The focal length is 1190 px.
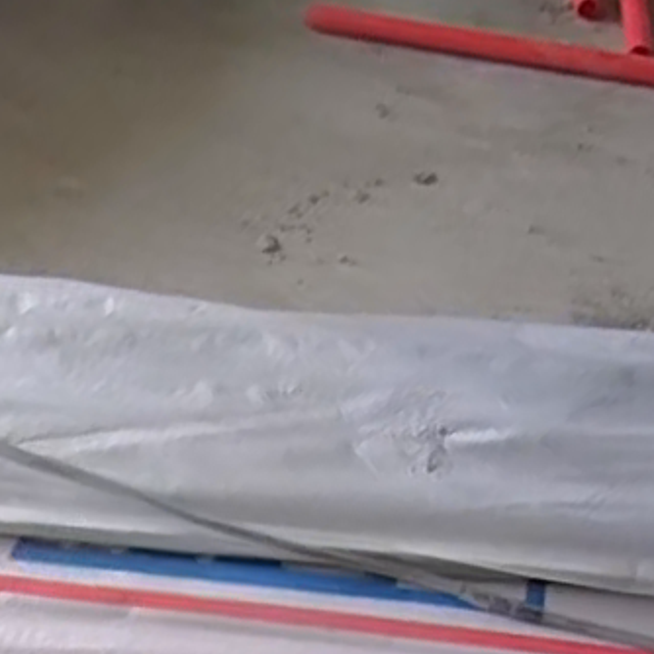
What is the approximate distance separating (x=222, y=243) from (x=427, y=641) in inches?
14.58

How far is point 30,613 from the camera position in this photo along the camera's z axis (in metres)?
0.658

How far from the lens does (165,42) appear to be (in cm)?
103.8

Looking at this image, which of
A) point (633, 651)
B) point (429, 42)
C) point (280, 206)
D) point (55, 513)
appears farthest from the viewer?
point (429, 42)

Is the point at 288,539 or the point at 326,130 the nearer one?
the point at 288,539

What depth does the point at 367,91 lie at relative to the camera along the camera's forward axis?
3.221 feet

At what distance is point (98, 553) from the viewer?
682mm

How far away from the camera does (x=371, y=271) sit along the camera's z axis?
869mm

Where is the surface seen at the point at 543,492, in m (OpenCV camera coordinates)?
(0.118, 0.090, 0.641)

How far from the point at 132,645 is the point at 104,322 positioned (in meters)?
0.203

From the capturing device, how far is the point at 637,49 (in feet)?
3.152

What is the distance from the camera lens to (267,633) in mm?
639

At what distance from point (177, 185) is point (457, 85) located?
0.239m

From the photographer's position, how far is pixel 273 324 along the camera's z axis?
2.360ft

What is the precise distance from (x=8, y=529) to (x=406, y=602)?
239 millimetres

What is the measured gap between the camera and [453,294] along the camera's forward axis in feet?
2.810

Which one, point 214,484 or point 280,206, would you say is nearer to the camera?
point 214,484

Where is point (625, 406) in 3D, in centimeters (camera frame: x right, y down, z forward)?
(16.3, 4.4, 64.7)

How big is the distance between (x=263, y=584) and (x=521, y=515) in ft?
0.494

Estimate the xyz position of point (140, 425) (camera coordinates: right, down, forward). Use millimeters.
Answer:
(-111, 59, 702)

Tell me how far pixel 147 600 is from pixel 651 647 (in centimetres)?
27.8

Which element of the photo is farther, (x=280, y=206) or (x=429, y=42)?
(x=429, y=42)

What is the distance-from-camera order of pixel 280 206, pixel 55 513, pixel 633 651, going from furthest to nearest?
pixel 280 206 > pixel 55 513 > pixel 633 651
